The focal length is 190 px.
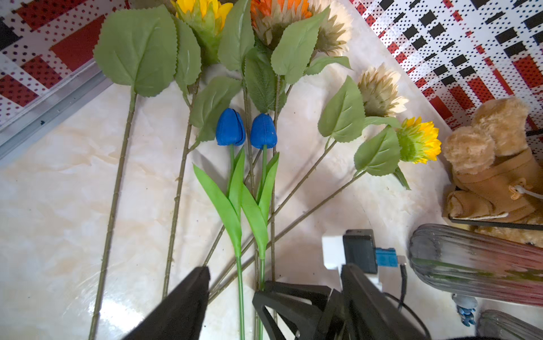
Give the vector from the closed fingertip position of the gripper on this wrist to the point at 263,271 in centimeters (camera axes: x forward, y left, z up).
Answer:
(13.9, 1.3, -6.9)

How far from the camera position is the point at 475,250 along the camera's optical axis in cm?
27.5

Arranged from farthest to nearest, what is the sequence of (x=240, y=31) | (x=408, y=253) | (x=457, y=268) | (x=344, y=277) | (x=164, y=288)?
(x=408, y=253) > (x=457, y=268) > (x=240, y=31) > (x=164, y=288) > (x=344, y=277)

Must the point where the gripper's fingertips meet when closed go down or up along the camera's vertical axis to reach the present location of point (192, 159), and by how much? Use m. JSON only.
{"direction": "up", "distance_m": 0.060}

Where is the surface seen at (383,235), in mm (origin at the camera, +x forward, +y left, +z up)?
(334, -191, -111)

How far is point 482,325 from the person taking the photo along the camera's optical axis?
1.258 ft

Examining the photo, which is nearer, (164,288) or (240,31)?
(164,288)

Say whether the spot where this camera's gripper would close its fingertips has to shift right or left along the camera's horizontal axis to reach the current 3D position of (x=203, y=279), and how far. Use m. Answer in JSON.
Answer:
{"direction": "left", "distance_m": 0.033}

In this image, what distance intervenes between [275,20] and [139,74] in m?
0.165

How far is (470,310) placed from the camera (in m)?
0.362

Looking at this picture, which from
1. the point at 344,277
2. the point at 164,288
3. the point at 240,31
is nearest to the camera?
the point at 344,277

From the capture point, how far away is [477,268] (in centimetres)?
26.6

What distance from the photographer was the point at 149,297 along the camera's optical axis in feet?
0.651

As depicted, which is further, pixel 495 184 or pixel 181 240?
pixel 495 184

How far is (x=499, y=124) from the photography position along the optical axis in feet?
1.064

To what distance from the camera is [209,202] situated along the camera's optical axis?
23.6 cm

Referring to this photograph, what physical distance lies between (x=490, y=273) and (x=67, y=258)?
49.5 cm

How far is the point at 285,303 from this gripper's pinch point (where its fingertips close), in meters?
0.134

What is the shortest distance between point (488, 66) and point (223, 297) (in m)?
0.616

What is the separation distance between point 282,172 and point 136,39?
21.3cm

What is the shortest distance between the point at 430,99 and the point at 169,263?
2.100ft

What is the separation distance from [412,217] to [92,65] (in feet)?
1.845

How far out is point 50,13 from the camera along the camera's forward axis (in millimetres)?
185

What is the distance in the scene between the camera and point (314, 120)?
0.314 metres

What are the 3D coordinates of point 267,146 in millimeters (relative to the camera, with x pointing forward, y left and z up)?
(238, 8, 26)

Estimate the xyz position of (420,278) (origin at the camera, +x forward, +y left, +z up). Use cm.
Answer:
(33.9, -26.1, -18.5)

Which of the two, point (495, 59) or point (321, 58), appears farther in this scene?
point (495, 59)
